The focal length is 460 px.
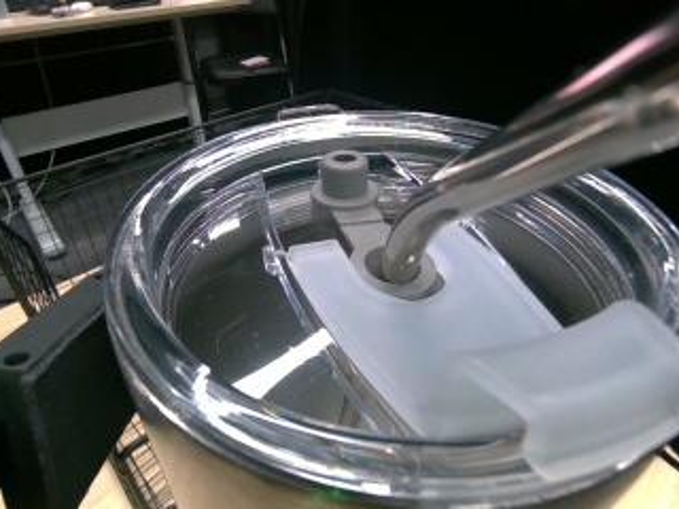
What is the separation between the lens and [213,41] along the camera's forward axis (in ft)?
7.158

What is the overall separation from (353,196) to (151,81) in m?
2.053

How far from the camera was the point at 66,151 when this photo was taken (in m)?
1.970

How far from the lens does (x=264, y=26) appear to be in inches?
84.06

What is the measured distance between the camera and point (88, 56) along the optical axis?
1688 millimetres

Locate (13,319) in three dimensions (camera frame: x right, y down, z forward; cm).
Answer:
(-31.2, 6.2, 43.5)

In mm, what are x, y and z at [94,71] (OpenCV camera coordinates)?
(-931, -697, 1729)

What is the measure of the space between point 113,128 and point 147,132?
0.223 m

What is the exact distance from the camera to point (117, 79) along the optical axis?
1794 millimetres

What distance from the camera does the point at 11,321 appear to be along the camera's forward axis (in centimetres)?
43.4

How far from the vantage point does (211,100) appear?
2265 mm

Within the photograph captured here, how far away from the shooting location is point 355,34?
4.694 feet

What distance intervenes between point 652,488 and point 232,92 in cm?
222.3

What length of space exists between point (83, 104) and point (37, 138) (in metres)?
0.214

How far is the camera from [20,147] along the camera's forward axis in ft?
5.552

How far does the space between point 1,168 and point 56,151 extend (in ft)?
0.718

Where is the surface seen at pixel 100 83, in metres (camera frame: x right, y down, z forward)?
(-0.925, -0.662, 1.765)

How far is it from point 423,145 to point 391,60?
4.204ft
